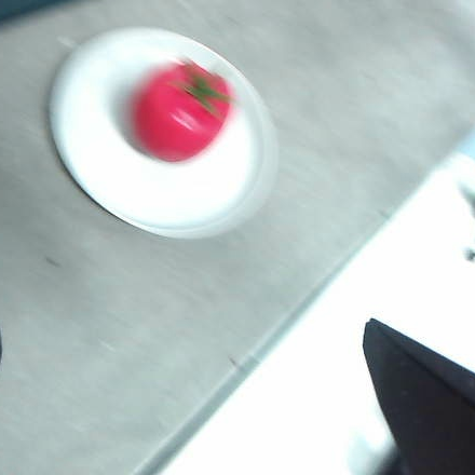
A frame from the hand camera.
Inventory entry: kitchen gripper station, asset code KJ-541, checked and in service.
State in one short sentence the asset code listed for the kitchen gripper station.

The asset code listed is KJ-541.

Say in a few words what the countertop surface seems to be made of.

Grey stone or concrete

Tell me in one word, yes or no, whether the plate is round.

Yes

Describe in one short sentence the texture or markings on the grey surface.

The grey surface has a faint, mottled look with a few small dark marks.

In the picture from the camera on the wrist, what's the up/down difference between the tomato at column 178, row 118 and the gripper's direction line in millimeters? Just the number. Count down as positive.

-11

Sideways, where's the tomato at column 178, row 118 compared to the fingertips in millimeters? Just the number. Positive means left.

+5

